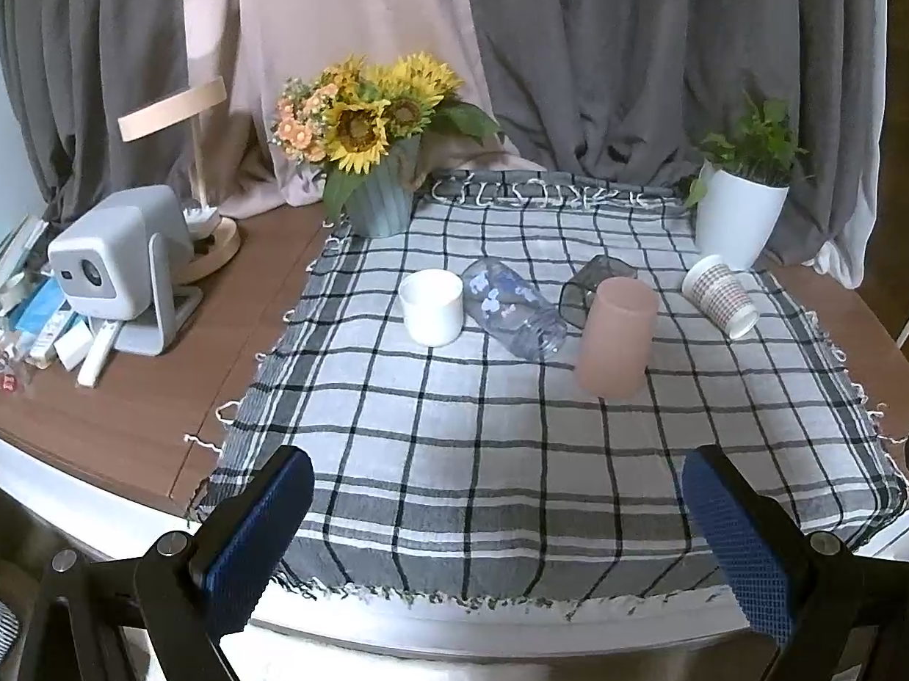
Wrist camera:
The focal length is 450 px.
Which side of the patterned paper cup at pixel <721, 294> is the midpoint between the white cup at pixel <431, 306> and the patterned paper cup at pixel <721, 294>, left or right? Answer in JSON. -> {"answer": "left"}
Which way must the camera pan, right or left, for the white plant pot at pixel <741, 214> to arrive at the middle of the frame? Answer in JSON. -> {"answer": "right"}
